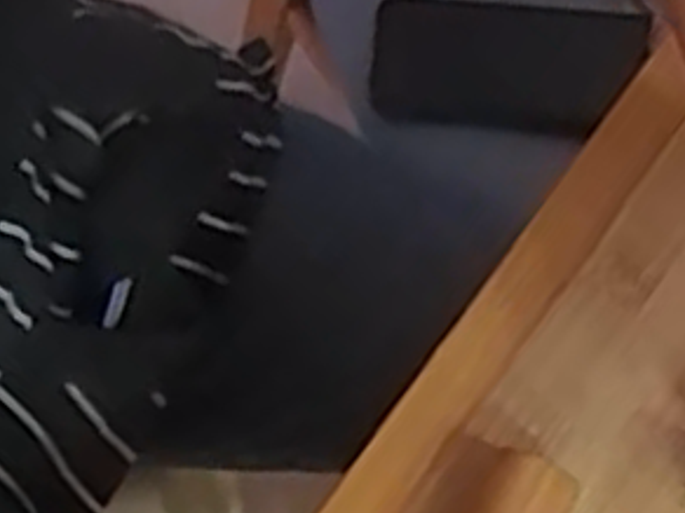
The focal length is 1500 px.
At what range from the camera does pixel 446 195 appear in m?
0.682

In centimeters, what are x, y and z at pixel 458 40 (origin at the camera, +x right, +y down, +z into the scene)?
(6.2, -11.6, 82.3)

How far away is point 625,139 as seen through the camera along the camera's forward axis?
464mm

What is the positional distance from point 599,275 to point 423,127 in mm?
345

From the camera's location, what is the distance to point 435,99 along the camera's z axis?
81.3cm

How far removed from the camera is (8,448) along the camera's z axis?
0.565 meters

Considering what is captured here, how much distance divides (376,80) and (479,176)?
0.122 metres

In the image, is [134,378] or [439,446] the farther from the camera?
[134,378]

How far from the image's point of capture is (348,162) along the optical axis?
2.172ft

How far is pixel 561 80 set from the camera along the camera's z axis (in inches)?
31.79

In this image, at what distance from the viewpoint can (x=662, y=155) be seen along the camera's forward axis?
463mm

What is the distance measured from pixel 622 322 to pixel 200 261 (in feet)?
0.731

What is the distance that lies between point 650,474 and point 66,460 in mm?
239

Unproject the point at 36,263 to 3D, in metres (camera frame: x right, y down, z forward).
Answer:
(-0.112, 0.002, 0.547)

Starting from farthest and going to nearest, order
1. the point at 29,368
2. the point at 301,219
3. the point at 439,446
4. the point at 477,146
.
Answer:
the point at 477,146, the point at 301,219, the point at 29,368, the point at 439,446

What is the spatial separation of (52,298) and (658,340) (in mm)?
238

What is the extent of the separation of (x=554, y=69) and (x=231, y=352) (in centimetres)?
28.0

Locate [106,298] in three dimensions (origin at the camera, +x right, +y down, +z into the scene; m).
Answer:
(-0.089, 0.016, 0.564)

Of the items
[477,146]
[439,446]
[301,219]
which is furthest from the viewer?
[477,146]

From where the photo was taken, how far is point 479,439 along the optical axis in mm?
433

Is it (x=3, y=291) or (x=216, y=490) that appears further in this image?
(x=216, y=490)

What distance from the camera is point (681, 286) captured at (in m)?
0.451

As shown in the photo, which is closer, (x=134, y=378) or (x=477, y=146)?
(x=134, y=378)
